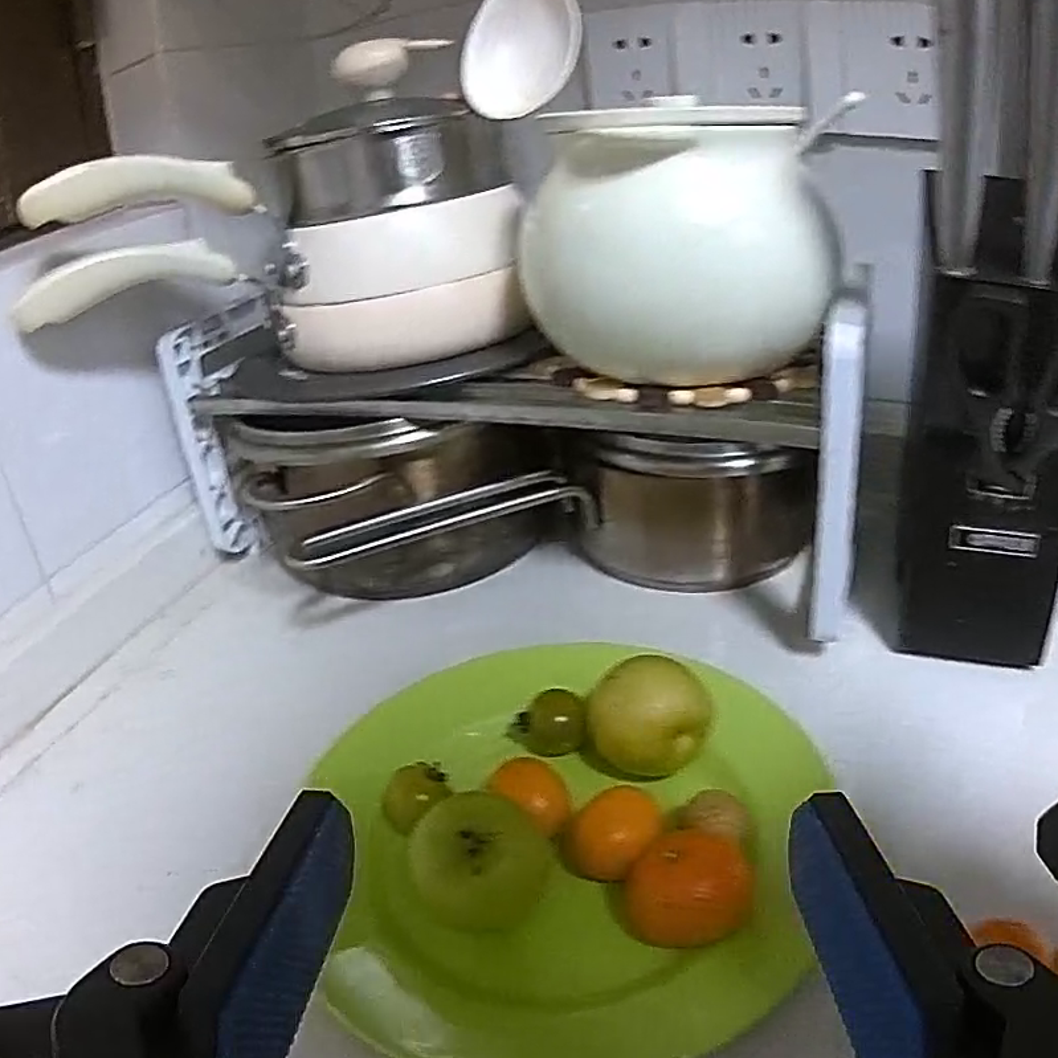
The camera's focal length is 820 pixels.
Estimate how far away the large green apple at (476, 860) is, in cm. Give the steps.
Real size ≈ 4.9 cm
Endpoints: (434, 806), (522, 919)
Size in the image = √((522 − 434)² + (919 − 806)²) = 143 px
Depth = focal length × real size ÷ size in the image = 820 × 4.9 ÷ 143 = 28.1 cm
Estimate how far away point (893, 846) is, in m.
0.300
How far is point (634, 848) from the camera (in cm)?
28.1
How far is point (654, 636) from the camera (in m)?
0.432
